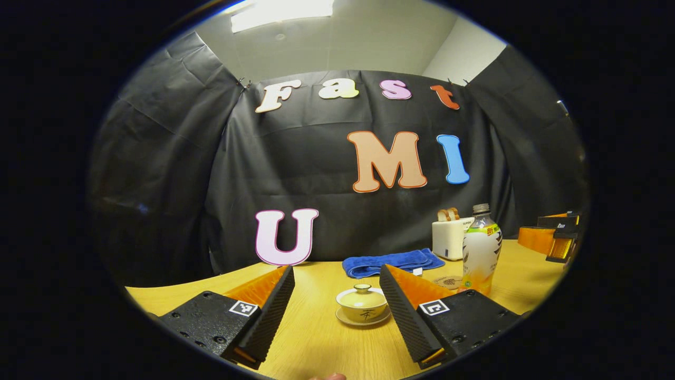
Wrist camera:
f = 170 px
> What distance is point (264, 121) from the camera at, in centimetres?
Point (264, 121) is at a depth of 77.1 centimetres.
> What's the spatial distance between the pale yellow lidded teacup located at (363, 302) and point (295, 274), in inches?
The vector from the pale yellow lidded teacup located at (363, 302) to point (295, 274) has a length of 15.7 inches.
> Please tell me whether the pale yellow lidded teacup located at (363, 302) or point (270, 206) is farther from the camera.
Seen from the camera, of the pale yellow lidded teacup located at (363, 302) and point (270, 206) the further one is point (270, 206).
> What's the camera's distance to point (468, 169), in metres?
From the viewpoint of this photo, point (468, 169) is 0.687 metres away.
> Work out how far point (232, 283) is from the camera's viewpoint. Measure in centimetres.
From where the picture was taken, point (232, 283) is about 35.2 centimetres away.
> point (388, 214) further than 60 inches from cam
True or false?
False.
